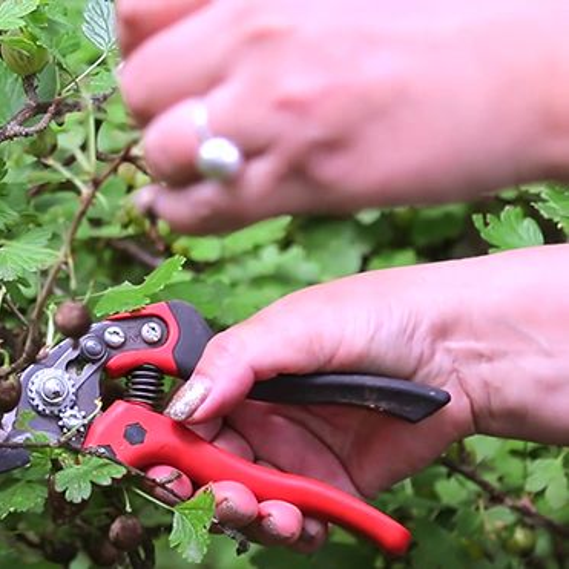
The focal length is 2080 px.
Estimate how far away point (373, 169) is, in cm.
56.9
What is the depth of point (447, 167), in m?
0.568
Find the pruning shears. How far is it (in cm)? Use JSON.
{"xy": [169, 439], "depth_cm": 73.5}
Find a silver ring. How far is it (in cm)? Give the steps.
Location: (215, 149)
Edges: (197, 100), (227, 180)
Size in the image = sqrt((227 - 197)**2 + (180 - 100)**2) = 85 px
True size ~ 2.4 cm
Distance = focal length * true size / size in the image = 2080 * 2.4 / 85 = 58.7 cm
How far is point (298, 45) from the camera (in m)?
0.567
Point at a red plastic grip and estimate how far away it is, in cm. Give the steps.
Location: (217, 463)
Edges: (94, 420), (410, 537)
Size in the image = sqrt((410 - 94)**2 + (537 - 420)**2) = 337 px
True size ~ 12.0 cm
Distance = focal length * true size / size in the image = 2080 * 12.0 / 337 = 74.1 cm
